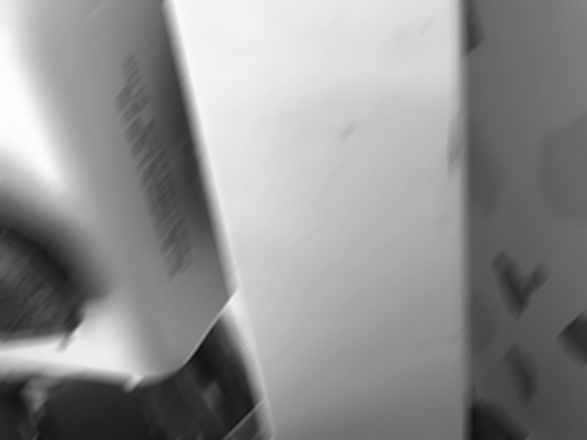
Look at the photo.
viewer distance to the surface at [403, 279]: 92 mm
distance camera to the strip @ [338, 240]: 91 mm
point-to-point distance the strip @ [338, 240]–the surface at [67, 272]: 32 mm
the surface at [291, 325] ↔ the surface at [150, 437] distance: 374 mm
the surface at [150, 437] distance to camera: 444 mm
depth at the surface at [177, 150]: 97 mm
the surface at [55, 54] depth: 83 mm
